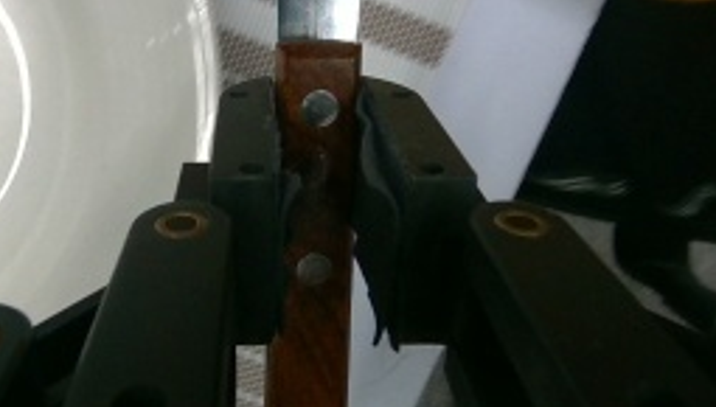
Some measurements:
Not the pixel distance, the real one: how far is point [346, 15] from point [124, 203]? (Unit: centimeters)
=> Best guess: 8.4 centimeters.
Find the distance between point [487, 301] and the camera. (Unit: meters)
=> It's roughly 0.072 meters from the lens.
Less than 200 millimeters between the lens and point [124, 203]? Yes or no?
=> yes
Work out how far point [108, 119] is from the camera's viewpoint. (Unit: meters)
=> Maybe 0.150 meters.
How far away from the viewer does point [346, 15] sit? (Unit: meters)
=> 0.099 meters from the camera.
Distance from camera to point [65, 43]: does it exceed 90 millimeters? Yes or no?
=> yes
